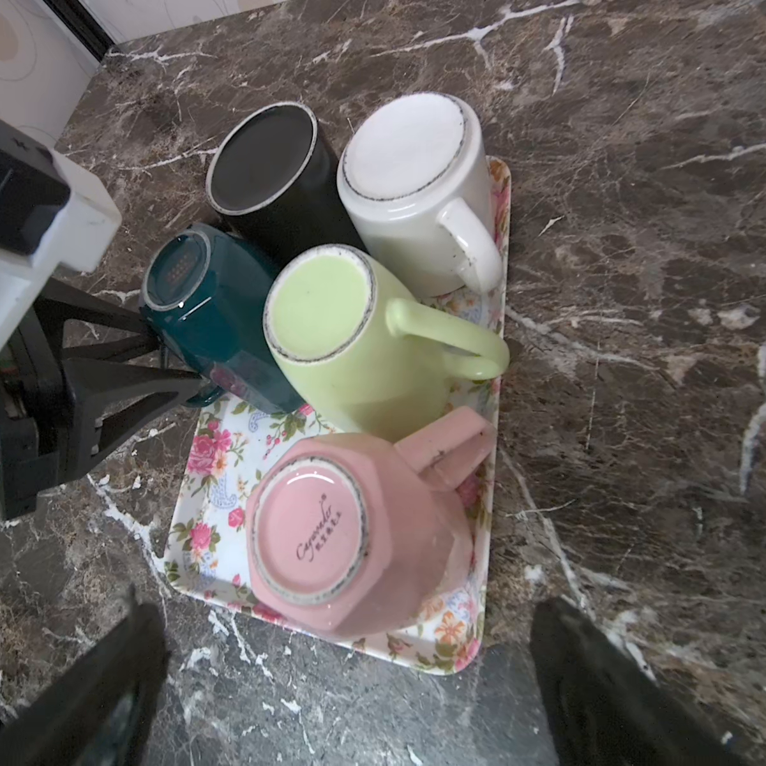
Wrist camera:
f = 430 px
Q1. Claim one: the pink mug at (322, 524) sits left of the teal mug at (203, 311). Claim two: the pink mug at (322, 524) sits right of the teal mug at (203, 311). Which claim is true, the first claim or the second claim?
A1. the second claim

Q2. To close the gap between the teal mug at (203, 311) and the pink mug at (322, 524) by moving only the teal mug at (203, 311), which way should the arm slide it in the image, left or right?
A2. right

